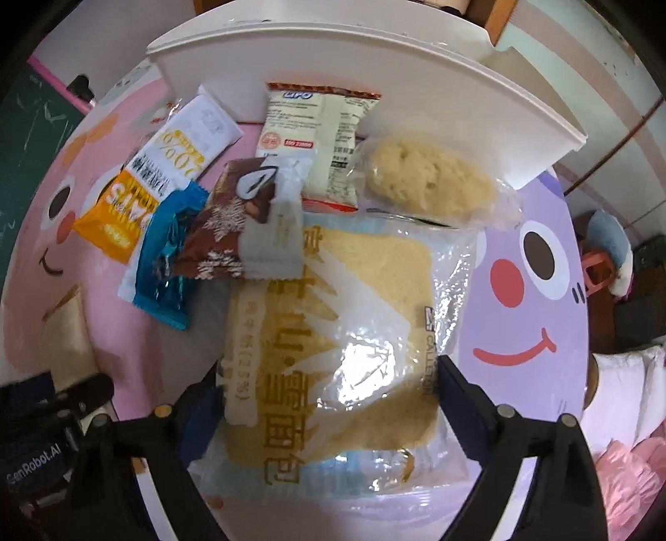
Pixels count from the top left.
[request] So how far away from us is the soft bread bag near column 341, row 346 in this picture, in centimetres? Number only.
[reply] 9.6
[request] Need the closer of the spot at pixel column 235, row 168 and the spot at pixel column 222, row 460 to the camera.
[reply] spot at pixel column 222, row 460
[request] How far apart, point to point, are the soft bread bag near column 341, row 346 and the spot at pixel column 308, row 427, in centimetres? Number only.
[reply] 3.5
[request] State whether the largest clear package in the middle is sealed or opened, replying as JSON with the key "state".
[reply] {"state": "sealed"}
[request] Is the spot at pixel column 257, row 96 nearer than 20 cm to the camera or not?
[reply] yes
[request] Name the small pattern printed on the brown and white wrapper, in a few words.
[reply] White snowflakes
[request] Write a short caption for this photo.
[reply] Packaged snacks on a cartoon-face surface
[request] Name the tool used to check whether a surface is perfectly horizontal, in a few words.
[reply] A spirit level
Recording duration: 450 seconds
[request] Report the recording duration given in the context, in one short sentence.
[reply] The recording duration is 450 seconds.
